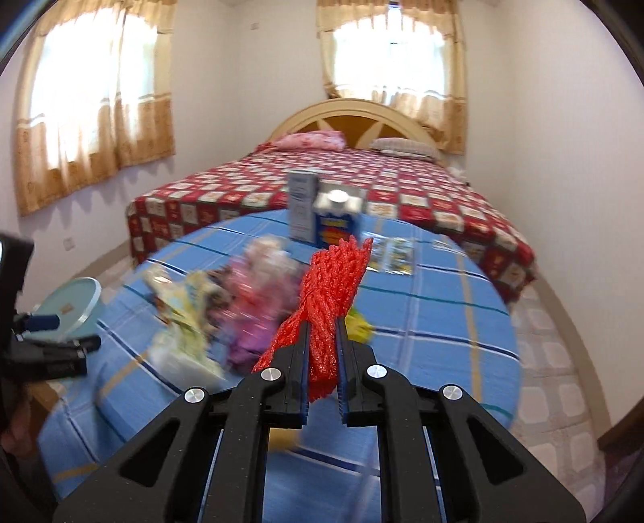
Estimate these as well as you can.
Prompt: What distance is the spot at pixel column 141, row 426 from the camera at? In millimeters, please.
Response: 135 millimeters.

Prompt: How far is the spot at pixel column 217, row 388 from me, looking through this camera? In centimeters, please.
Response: Roughly 17.5 centimeters from the viewpoint.

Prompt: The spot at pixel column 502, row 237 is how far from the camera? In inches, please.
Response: About 22.2 inches from the camera.

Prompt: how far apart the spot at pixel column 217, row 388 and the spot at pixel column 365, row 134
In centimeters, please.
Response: 261.3 centimeters

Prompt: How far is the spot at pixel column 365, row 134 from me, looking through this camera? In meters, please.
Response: That's 2.287 meters.

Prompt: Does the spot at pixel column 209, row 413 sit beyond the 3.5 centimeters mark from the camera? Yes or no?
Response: Yes.

